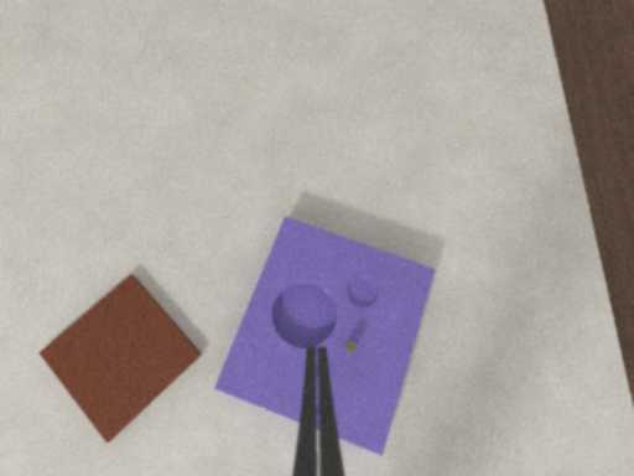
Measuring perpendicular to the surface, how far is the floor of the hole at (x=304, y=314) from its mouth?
1 cm
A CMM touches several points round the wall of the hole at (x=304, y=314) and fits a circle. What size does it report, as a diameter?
5 cm
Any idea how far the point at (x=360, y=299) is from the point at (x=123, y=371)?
20 cm
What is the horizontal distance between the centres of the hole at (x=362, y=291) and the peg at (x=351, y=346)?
5 cm
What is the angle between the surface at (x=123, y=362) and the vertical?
90°
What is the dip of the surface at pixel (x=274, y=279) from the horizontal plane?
0°
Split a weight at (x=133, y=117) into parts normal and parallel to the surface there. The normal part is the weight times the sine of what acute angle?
90°
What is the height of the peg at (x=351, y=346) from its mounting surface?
1 cm
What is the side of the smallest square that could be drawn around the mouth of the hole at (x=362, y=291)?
3 cm
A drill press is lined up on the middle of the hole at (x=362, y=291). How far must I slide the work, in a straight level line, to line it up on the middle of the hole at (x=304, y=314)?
5 cm
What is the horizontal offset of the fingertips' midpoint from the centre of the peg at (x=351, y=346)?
3 cm
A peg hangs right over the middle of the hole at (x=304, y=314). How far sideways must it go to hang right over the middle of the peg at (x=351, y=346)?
5 cm
